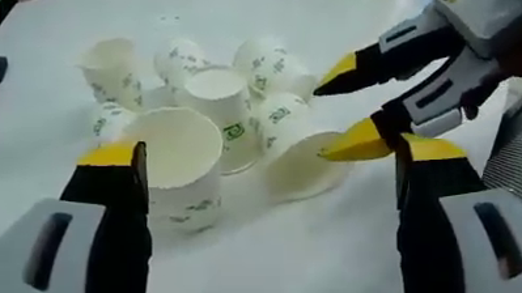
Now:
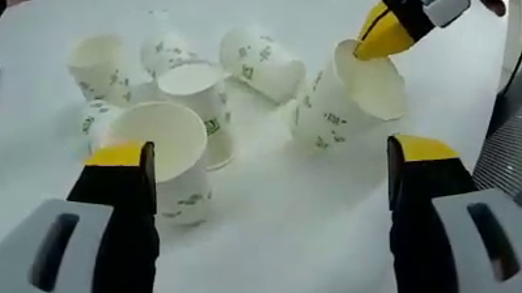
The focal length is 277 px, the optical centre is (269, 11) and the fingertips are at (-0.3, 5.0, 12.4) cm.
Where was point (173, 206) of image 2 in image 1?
[181, 210]
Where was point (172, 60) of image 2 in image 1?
[186, 67]
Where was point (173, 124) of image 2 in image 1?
[186, 131]
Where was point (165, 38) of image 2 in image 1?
[179, 45]
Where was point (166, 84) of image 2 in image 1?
[181, 90]
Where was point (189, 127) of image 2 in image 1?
[203, 134]
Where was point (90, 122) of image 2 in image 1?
[102, 123]
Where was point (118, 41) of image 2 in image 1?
[131, 44]
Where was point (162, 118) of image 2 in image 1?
[175, 124]
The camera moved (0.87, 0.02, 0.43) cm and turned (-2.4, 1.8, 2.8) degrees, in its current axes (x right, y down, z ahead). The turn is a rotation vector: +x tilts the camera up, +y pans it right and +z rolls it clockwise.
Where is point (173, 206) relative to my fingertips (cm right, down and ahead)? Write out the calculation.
In image 1: (181, 210)
Lens distortion: too large to triangulate
Depth by eye: about 13.7 cm
Right of the camera: about -6.2 cm
Down from the camera: about 12.4 cm
From the fingertips = (right, down, depth) - fingertips = (-6.2, 12.4, 13.7) - (-0.3, 5.0, 12.4) = (-5.9, 7.4, 1.3) cm
Would the fingertips close on that exact spot? no
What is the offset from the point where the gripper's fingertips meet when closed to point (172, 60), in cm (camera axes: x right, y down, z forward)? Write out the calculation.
In image 1: (186, 67)
Lens distortion: small
Corrected for the turn = (186, 67) rotated by (2.4, -1.8, -2.8) degrees = (180, 60)
Disparity in x = 180 - 172 = 8 px, too small to triangulate
Depth by eye: about 28.3 cm
Right of the camera: about -10.5 cm
Down from the camera: about 5.3 cm
From the fingertips = (right, down, depth) - fingertips = (-10.5, 5.3, 28.3) - (-0.3, 5.0, 12.4) = (-10.2, 0.3, 15.9) cm
Would the fingertips close on that exact spot? no
